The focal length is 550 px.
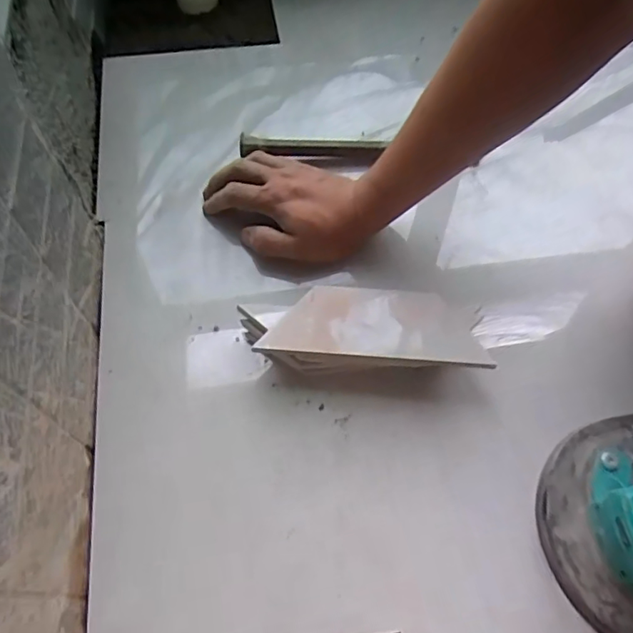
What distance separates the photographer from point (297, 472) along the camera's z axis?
16.74 inches

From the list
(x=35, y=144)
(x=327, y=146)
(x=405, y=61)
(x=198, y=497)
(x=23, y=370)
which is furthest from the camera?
(x=405, y=61)

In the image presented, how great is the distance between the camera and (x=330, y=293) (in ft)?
1.44

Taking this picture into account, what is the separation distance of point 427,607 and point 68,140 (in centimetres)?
46.5

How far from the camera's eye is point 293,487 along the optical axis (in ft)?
1.38

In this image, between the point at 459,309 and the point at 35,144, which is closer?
the point at 35,144

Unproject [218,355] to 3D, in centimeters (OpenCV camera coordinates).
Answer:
(-8.2, 3.2, 45.8)

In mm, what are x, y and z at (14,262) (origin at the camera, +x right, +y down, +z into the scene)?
(-177, -32, 315)

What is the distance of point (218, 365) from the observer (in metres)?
0.45

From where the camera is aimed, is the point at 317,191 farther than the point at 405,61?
No

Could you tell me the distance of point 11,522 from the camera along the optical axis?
0.28 meters

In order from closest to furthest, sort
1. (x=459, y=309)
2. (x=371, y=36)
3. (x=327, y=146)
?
(x=459, y=309), (x=327, y=146), (x=371, y=36)

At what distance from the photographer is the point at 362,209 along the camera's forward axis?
45.9cm

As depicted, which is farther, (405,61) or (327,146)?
(405,61)

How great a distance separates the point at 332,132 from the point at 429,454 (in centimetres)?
75.3

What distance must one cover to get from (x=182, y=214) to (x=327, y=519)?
26.70 inches

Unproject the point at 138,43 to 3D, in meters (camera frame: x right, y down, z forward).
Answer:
(-0.204, -0.312, 0.615)

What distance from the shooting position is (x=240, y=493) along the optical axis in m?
0.41

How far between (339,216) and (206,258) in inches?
24.44

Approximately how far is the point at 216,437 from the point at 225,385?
0.04 metres

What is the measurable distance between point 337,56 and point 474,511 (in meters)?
0.73

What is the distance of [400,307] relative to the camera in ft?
1.45

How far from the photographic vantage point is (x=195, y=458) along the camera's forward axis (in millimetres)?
420
